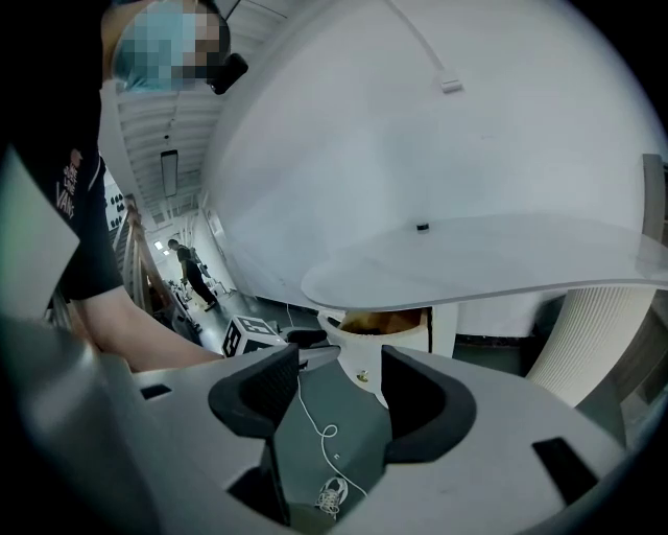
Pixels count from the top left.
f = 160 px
distance camera to the point at column 203, row 246 (m) = 3.768
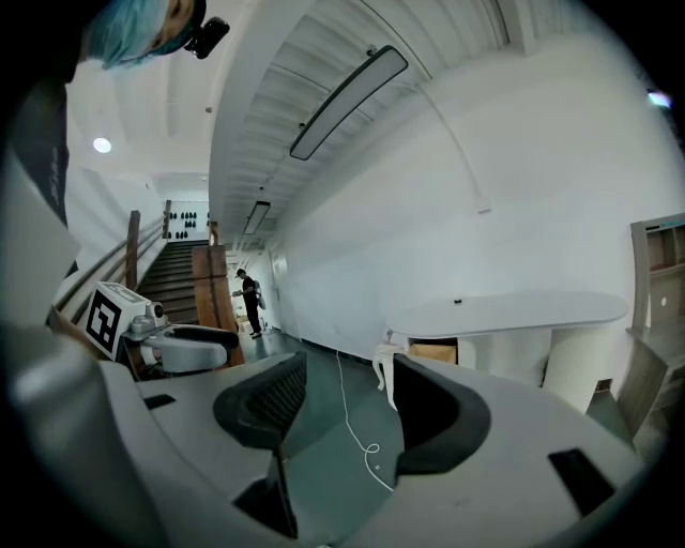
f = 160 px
distance camera to the drawer seen at column 434, row 351 (m) = 0.706
